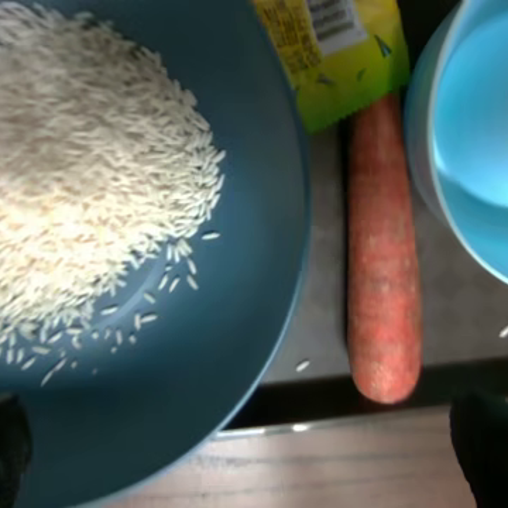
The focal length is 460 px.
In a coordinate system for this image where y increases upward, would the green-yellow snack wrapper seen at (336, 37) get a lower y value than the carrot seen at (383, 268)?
no

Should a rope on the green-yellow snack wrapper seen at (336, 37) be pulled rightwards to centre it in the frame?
no

